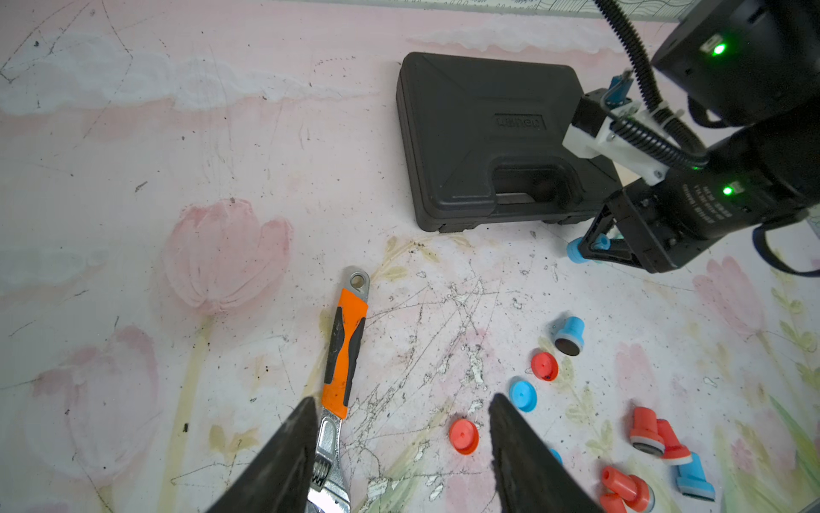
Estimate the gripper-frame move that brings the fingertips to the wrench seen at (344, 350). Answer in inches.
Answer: left: 2.1, down: 4.0, forward: 5.0
